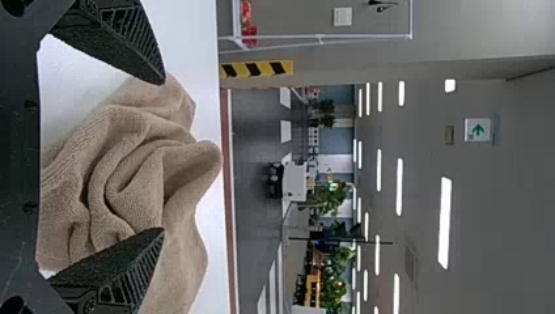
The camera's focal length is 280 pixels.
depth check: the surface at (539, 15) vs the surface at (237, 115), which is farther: The surface at (237, 115)
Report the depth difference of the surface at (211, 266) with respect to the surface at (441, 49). -1.34 metres
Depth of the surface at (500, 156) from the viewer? 2.71 metres
